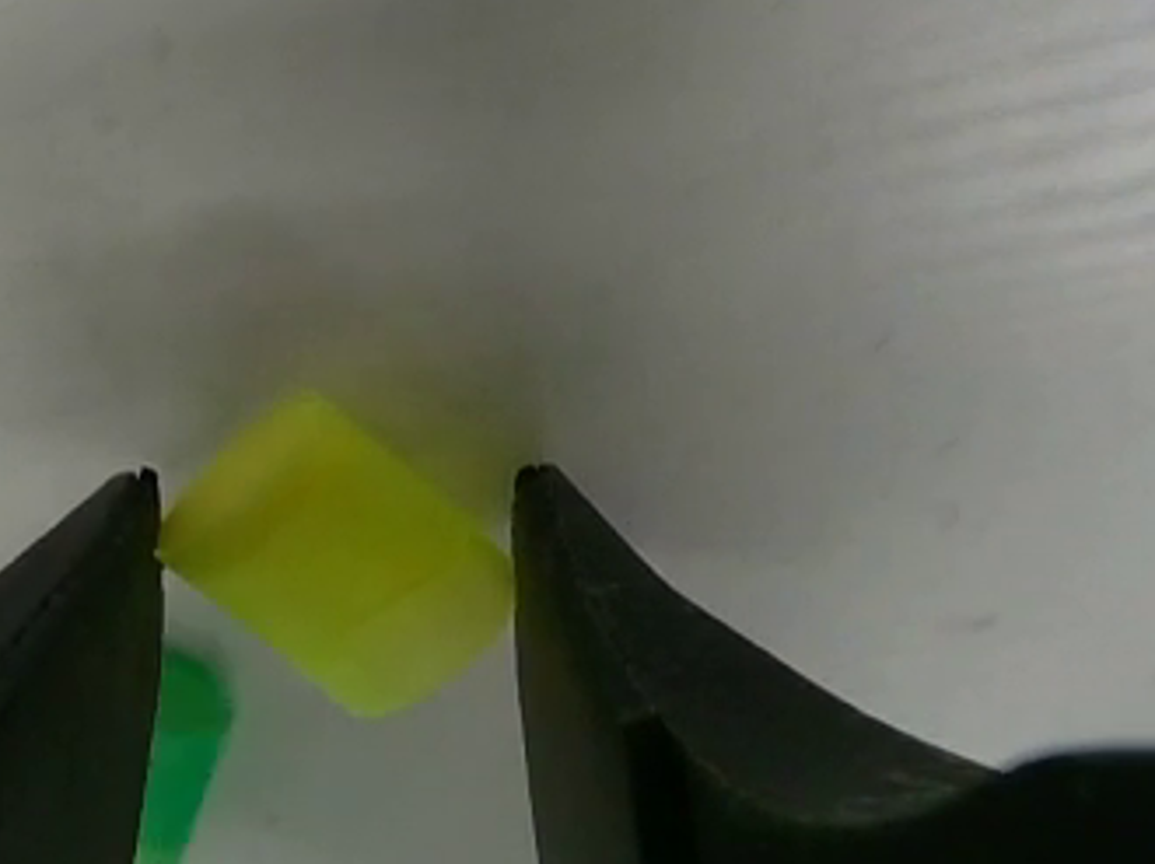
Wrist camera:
<question>Before I do anything, I need to know how wide the yellow cap located at (302,529) is. Give it in centimetres.</question>
<answer>It measures about 2.4cm.</answer>
<question>what depth is the yellow cap located at (302,529) at
Give it in centimetres.</question>
<answer>Depth: 14.5cm.</answer>
<question>How much does the yellow cap located at (302,529) measure along its longest side? Give it in centimetres.</question>
<answer>Somewhere around 3.4cm.</answer>
